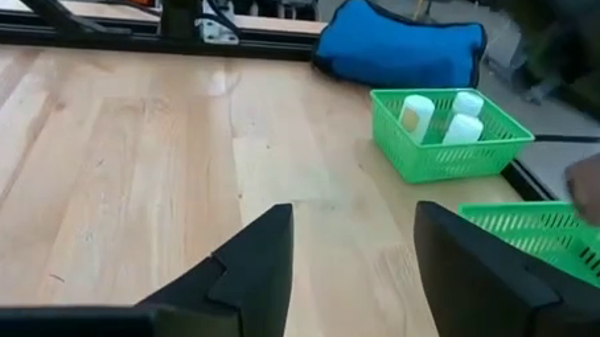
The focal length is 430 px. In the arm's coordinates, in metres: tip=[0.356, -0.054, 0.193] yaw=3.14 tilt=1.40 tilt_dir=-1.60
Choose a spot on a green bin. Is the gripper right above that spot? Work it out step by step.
Green bin: pixel (428, 161)
Going straight down, the gripper lands: below the picture
Gap right in the picture ≈ 0.128 m
Gap up in the picture ≈ 0.275 m
Picture right, in the arm's axes = (cos(yaw), sin(yaw)) = (cos(3.14), sin(3.14)) = (-1.000, 0.002)
Picture up, in the arm's axes = (-sin(yaw), cos(yaw)) = (-0.002, -1.000)
Move = gap right × picture right + gap up × picture up = 0.128 × (-1.000, 0.002) + 0.275 × (-0.002, -1.000) = (-0.129, -0.275) m
Goal = tip + move = (0.356, -0.054) + (-0.129, -0.275) = (0.227, -0.329) m
Length of the move = √((-0.129)² + (-0.275)²) = 0.304 m
Lined up (within 0.02 m)? 0.304 ≥ 0.02, so no
